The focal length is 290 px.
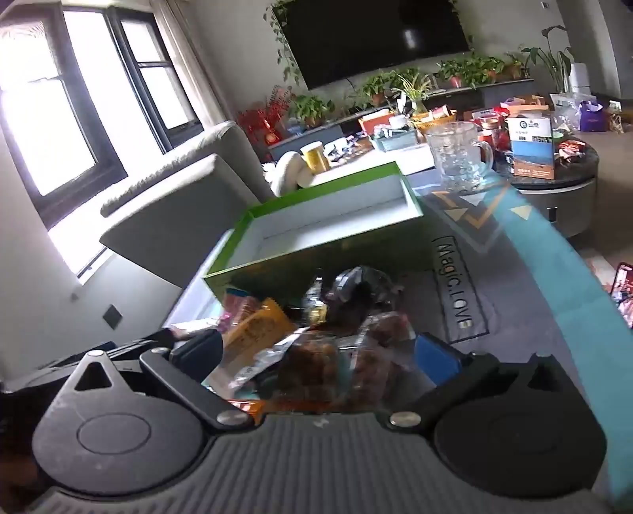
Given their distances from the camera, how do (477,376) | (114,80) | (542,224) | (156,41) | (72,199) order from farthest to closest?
(156,41)
(114,80)
(72,199)
(542,224)
(477,376)

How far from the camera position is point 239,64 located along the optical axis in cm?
221.8

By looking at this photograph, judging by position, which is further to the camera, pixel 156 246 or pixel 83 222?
pixel 83 222

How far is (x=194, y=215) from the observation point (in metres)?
0.79

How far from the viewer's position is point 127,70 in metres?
1.43

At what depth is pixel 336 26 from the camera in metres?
1.97

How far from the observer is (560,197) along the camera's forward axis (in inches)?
25.25

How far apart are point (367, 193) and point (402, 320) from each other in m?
0.29

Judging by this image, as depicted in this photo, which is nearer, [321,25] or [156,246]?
[156,246]

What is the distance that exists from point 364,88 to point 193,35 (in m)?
1.67

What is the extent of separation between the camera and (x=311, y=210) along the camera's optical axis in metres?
0.51

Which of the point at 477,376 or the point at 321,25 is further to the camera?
the point at 321,25

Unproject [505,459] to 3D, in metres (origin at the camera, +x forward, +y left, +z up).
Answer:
(0.037, -0.034, -0.037)

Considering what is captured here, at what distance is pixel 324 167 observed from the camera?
44.59 inches

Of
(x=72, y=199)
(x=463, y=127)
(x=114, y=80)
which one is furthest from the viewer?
(x=114, y=80)

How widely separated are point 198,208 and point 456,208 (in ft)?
2.18

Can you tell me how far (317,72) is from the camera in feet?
7.39

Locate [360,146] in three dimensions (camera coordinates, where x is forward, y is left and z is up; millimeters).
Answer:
(1202, -178, 502)

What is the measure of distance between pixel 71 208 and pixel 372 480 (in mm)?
1555

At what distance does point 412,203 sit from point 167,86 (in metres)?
2.56

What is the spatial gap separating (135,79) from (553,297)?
242.5cm

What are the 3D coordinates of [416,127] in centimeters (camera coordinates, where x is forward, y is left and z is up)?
(103.1, -38.2, 53.5)

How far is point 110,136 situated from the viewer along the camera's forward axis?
1332 millimetres
